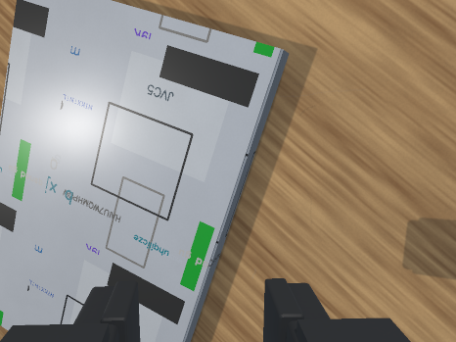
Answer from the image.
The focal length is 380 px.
Am I, at my fingertips, closer than 5cm to the point at (312, 73)? (yes/no) no
By how much should the gripper move forward to bring its tips level with the book (centimetres)? 9.4cm
How much reach is still needed along the approach axis to get level with the point at (362, 20) (centimetres)? 6.2cm
Find the gripper displacement, left-right and up-down in the camera view, that aligns it with the book. Measure in centimetres. left 4.2cm, then up 3.1cm
